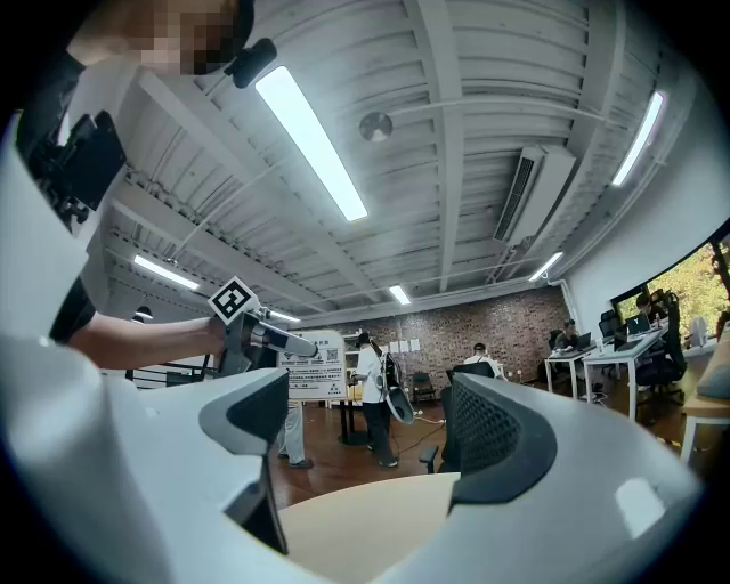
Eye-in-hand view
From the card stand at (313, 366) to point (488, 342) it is 4.52 m.
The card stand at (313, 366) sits 0.25 m from the camera.
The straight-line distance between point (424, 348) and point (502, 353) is 1.87 m.
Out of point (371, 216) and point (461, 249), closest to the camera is point (371, 216).
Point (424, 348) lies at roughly 4.02 m from the camera.
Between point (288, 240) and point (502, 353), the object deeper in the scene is point (502, 353).
